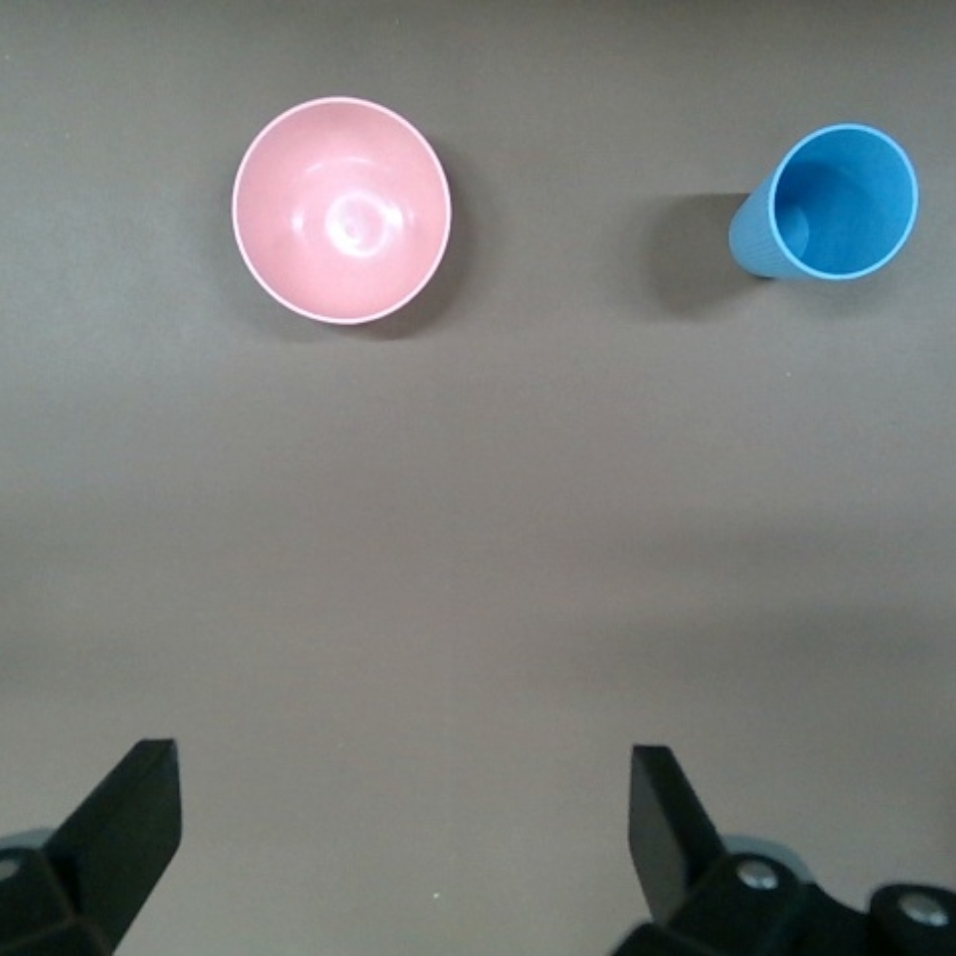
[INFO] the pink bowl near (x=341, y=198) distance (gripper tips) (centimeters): 44
